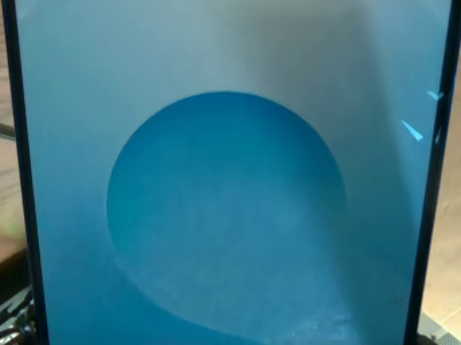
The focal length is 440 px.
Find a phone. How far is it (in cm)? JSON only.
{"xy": [231, 83], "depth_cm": 7.5}
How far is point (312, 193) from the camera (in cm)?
8.0
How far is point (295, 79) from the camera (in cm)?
7.5
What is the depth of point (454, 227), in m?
0.802
